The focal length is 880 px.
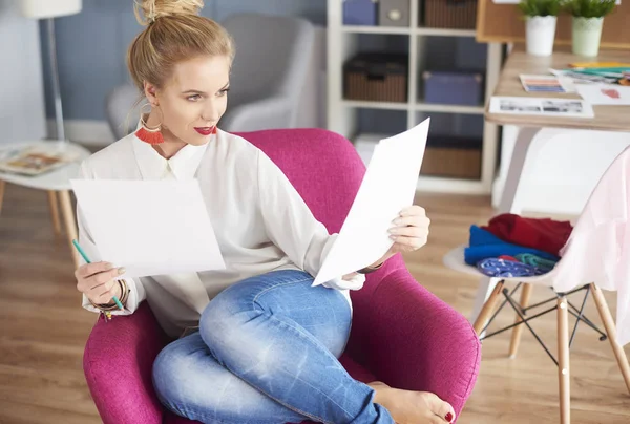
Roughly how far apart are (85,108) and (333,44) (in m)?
1.50

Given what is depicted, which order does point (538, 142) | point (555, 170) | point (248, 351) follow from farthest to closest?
point (555, 170) > point (538, 142) > point (248, 351)

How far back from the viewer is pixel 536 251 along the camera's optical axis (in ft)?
6.75

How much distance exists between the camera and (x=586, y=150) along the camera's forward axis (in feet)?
11.5

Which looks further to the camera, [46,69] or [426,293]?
[46,69]

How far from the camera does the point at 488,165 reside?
3779mm

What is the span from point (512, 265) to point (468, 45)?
2187mm

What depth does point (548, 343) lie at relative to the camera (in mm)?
2615

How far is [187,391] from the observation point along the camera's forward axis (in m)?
1.56

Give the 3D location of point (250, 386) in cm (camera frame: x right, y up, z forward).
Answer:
(-12, -31, 159)

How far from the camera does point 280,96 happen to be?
10.9ft

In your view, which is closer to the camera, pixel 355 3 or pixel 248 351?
pixel 248 351

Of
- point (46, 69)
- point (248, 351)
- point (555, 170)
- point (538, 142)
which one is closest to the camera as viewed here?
point (248, 351)

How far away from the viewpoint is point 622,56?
287 cm

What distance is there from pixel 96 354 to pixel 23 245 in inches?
80.0

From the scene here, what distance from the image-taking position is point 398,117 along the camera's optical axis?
13.9ft

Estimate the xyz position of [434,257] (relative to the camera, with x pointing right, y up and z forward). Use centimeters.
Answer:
(43, -17, 321)

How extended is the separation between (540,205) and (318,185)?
1885 mm

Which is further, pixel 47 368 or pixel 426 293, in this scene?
pixel 47 368

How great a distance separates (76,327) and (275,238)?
1267 mm

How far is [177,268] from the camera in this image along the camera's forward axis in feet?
5.06

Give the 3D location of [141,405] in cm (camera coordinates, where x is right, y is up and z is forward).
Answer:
(-30, -33, 153)

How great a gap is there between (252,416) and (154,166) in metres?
0.52
